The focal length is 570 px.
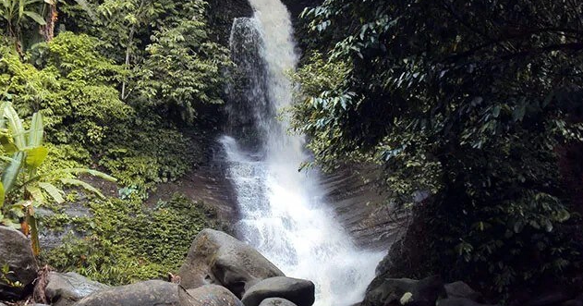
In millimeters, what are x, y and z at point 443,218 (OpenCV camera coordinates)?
(2731, 1182, 10162)

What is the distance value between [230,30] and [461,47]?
16.2 metres

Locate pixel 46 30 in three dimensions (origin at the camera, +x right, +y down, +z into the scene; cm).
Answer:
(-690, -344, 1633)

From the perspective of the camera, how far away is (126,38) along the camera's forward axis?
17.8 m

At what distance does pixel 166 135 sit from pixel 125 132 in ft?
4.46

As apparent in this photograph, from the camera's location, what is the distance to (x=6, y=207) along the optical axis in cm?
1053

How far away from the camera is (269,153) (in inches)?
763

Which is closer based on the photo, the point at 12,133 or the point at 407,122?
the point at 407,122

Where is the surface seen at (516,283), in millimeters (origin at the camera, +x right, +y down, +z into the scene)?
(3824, 2218, 9553)

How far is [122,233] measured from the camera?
13468 millimetres

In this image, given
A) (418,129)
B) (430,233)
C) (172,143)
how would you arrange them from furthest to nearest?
1. (172,143)
2. (430,233)
3. (418,129)

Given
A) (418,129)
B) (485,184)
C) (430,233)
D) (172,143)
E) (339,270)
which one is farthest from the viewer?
(172,143)

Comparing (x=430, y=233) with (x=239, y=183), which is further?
(x=239, y=183)

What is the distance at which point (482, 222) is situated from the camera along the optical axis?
9.33m

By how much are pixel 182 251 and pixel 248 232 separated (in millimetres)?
1914

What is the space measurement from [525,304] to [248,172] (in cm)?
1007

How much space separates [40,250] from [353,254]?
23.6ft

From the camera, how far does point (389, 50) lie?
5807 millimetres

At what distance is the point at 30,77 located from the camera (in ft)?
48.3

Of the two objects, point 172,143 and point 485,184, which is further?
point 172,143

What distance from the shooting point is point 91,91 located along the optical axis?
1531 cm

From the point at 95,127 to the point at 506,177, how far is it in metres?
10.8

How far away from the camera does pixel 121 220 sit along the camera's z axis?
13763 mm
